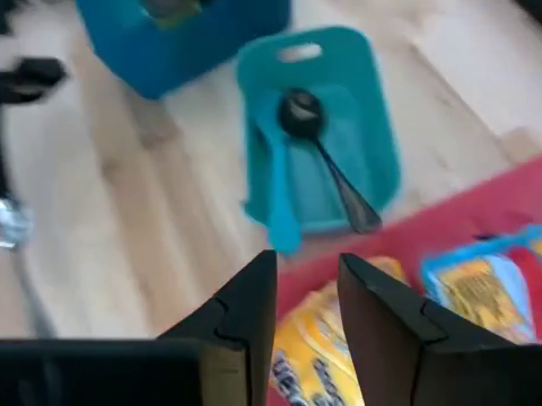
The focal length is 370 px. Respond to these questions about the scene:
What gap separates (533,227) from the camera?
21.9 centimetres

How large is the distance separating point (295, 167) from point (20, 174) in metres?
0.271

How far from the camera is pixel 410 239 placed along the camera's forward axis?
238mm

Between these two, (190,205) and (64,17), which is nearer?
(190,205)

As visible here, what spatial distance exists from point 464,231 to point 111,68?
0.988 feet

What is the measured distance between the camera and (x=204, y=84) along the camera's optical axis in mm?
357

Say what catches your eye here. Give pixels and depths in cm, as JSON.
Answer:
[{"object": "teal dish", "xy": [320, 125], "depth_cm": 29.7}]

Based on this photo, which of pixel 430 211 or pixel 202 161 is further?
pixel 202 161

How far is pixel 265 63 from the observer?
0.304 metres

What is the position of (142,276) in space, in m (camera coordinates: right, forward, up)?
(-0.104, 0.298, -0.060)

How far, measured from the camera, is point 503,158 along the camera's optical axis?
0.276m

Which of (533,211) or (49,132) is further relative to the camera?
(49,132)

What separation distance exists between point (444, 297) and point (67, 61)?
0.434m

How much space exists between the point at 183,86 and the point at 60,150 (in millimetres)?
137

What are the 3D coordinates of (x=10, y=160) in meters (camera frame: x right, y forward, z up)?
(-0.261, 0.368, 0.043)

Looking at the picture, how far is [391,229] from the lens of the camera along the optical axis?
0.236 meters

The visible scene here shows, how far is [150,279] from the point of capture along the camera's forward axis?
0.970ft

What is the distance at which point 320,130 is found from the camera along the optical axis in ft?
0.988
